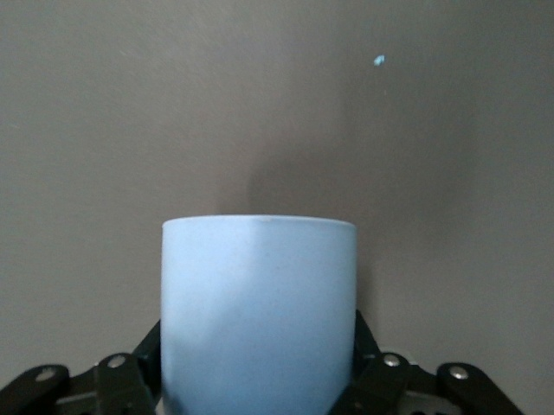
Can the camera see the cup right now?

Yes.

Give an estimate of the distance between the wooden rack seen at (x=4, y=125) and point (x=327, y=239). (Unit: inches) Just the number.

No wooden rack in this image.

